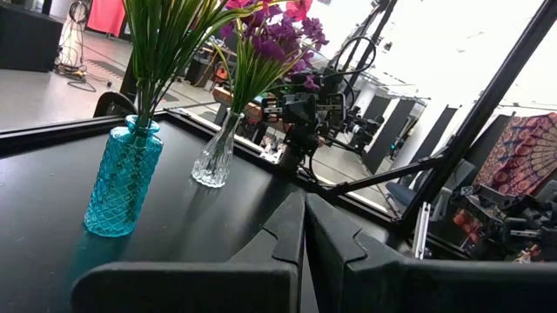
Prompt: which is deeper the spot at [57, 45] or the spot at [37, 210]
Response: The spot at [57, 45]

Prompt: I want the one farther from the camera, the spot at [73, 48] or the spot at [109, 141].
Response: The spot at [73, 48]

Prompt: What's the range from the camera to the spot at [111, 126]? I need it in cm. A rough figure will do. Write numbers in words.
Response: Fifty-six centimetres

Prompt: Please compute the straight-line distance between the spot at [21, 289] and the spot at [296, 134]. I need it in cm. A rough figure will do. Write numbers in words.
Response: Fifty-eight centimetres

